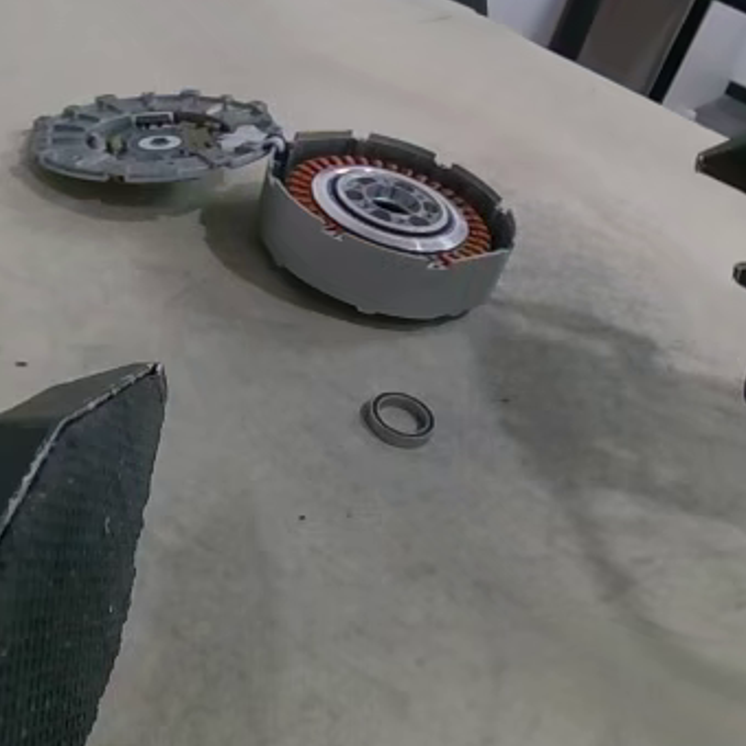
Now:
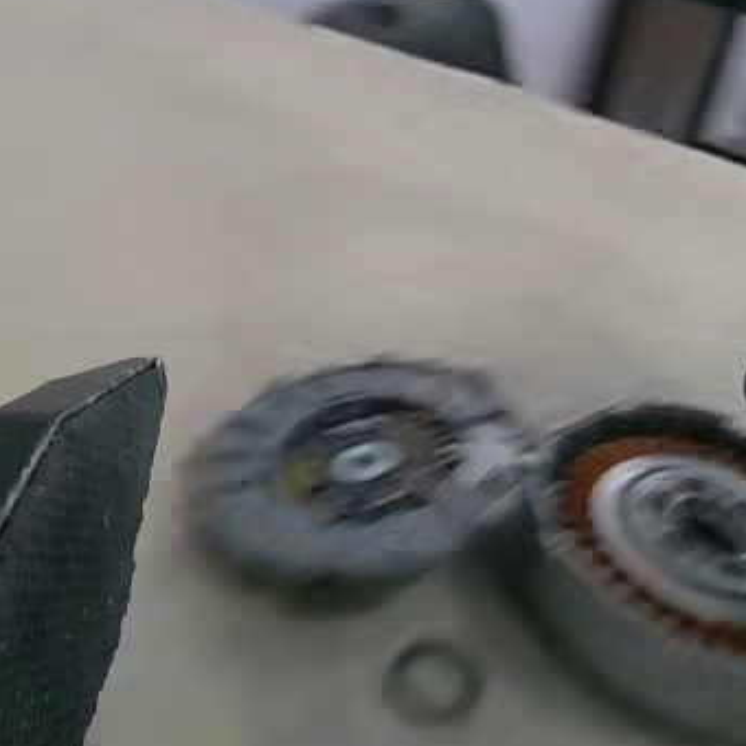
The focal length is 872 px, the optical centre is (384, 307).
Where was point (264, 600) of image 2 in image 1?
[269, 350]
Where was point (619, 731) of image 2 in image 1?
[533, 471]
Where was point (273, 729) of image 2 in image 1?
[276, 428]
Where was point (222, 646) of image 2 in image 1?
[237, 374]
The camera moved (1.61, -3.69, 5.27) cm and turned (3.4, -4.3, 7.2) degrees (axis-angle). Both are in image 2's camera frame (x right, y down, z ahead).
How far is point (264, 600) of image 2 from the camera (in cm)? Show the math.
Match in image 1: (269, 350)
Lens distortion: small
Without the rotation = (269, 350) rotated by (-3.4, 4.3, -7.2) degrees = (344, 411)
Parallax in y = 411 − 600 = -189 px
Pixels from centre = 411 − 307 = 104 px
Depth = (focal length × move down − pixels from centre × move ahead) ÷ parallax = (872 × (-3.69) − 104 × 5.27) ÷ (-189) = (-3217.68 − 548.08) ÷ (-189) = -3765.76 ÷ (-189) = 19.9 cm
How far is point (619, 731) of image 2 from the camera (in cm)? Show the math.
Match in image 1: (533, 471)
Lens distortion: small
Without the rotation = (533, 471) rotated by (-3.4, 4.3, -7.2) degrees = (627, 504)
Parallax in y = 504 − 731 = -227 px
Pixels from centre = 504 − 307 = 197 px
Depth = (focal length × move down − pixels from centre × move ahead) ÷ parallax = (872 × (-3.69) − 197 × 5.27) ÷ (-227) = (-3217.68 − 1038.19) ÷ (-227) = -4255.87 ÷ (-227) = 18.7 cm
